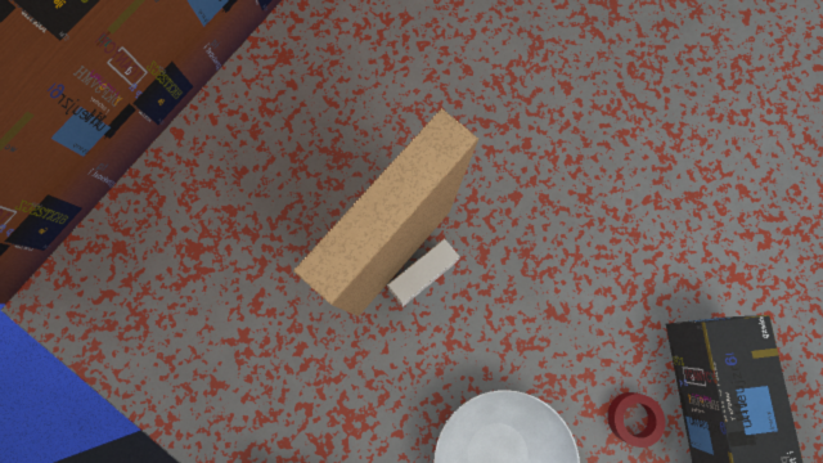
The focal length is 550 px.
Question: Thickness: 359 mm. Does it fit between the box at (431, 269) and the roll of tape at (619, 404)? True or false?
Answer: False.

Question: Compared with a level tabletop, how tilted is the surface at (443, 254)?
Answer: ~0°.

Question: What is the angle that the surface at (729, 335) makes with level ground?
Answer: ~0°.

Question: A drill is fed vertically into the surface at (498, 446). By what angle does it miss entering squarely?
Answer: ~0°.

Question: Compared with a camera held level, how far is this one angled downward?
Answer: ~79°.

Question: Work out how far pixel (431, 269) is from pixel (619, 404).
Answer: ~225 mm.

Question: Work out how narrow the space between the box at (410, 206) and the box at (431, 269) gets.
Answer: ~5 mm.

